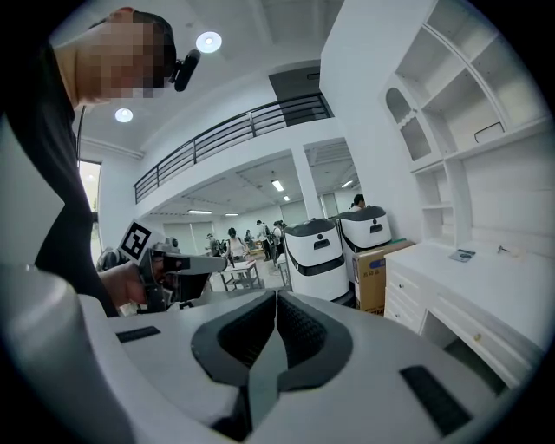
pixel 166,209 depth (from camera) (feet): 11.9
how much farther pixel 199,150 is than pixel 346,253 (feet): 3.7
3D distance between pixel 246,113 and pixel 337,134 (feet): 6.5
